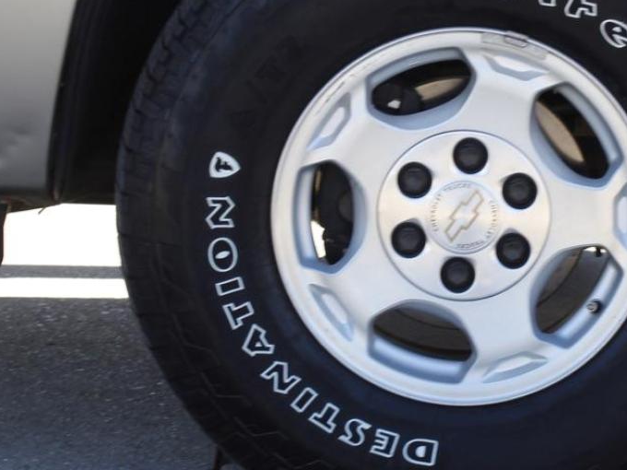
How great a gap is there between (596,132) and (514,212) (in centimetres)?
17

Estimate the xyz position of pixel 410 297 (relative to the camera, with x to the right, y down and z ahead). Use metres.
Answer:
(0.15, 0.09, 2.63)

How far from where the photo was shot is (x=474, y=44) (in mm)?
2539

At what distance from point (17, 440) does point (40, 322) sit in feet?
2.41

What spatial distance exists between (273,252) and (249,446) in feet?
0.96

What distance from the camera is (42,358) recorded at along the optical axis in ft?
11.7

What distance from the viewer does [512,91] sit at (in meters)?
2.55

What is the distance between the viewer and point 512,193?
2576 mm

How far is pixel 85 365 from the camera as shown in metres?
3.52

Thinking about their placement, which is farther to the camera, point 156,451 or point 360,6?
point 156,451

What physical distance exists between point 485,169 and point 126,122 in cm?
53

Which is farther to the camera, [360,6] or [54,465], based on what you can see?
[54,465]

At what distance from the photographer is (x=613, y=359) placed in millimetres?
2568

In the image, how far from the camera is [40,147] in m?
2.60

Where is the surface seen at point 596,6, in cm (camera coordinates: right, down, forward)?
(41, -33, 247)

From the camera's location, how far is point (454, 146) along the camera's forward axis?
101 inches

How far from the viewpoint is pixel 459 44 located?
2.54 meters

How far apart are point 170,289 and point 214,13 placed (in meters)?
0.41

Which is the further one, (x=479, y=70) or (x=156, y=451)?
(x=156, y=451)

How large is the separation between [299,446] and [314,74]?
0.55 m

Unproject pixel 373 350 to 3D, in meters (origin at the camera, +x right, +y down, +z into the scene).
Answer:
(0.09, 0.18, 2.64)
